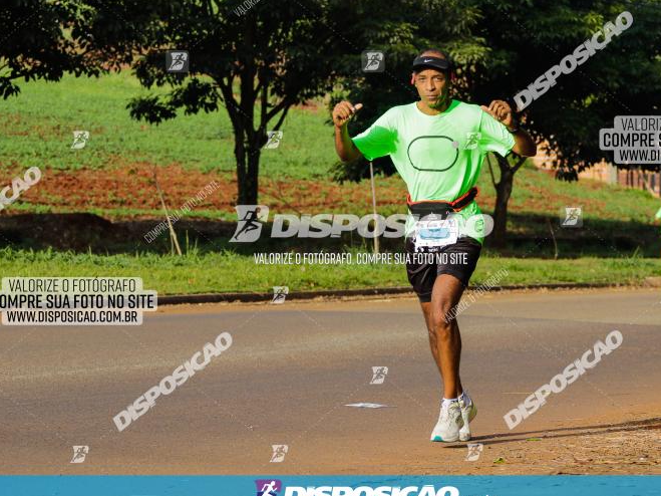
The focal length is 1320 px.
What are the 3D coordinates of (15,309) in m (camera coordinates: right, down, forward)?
(-3.84, 0.75, 16.23)

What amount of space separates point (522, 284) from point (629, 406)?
40.0 ft

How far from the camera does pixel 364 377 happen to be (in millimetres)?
11071

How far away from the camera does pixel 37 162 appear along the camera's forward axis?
49.9 m

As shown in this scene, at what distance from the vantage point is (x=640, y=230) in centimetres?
4443

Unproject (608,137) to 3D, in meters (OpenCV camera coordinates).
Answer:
(6.91, -2.76, 32.63)

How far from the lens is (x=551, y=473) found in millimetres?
6655

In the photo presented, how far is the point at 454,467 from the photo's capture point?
6963 mm

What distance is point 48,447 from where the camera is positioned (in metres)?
7.65

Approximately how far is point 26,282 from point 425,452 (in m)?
11.4

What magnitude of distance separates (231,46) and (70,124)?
3675 centimetres

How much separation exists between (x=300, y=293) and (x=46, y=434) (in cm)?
1101

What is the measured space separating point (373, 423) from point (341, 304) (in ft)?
32.2

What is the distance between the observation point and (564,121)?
30.3m

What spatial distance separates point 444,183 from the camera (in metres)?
7.52

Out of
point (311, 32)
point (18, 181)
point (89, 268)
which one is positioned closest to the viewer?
point (89, 268)

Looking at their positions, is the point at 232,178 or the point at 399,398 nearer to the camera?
the point at 399,398

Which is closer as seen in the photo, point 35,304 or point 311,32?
point 35,304

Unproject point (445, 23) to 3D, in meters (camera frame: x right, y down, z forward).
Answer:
(2.44, -4.75, 27.87)

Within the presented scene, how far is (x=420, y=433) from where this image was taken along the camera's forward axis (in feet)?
27.3

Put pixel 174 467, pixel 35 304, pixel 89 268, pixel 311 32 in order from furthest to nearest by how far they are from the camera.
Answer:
pixel 311 32 > pixel 89 268 > pixel 35 304 > pixel 174 467

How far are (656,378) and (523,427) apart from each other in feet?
10.3

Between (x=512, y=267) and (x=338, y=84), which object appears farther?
(x=338, y=84)
